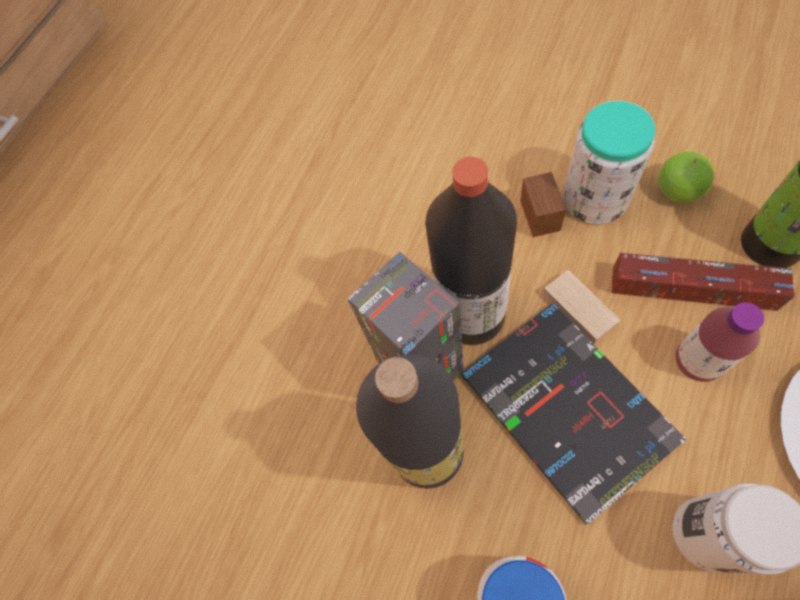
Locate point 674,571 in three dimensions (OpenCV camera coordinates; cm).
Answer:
(29.3, 29.0, 62.3)

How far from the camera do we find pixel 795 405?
0.664 metres

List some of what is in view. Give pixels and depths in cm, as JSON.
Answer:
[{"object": "book", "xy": [572, 412], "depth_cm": 68.9}]

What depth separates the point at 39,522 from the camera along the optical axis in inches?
28.48

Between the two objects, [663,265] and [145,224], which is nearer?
[663,265]

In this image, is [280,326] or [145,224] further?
[145,224]

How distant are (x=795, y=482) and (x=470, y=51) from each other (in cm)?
75.9

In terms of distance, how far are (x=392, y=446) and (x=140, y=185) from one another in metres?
0.679

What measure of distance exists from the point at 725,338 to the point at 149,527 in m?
0.691

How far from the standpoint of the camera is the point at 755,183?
80.0 cm

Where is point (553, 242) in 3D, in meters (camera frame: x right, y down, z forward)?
(0.211, -0.079, 0.799)

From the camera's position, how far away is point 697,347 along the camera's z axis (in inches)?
25.50

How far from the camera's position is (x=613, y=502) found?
25.87 inches

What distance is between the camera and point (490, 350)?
28.82 inches

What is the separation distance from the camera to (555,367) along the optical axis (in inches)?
28.10

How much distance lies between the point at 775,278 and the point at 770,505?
0.306m

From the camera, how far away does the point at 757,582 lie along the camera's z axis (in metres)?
0.610

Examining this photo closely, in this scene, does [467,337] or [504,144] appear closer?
[467,337]
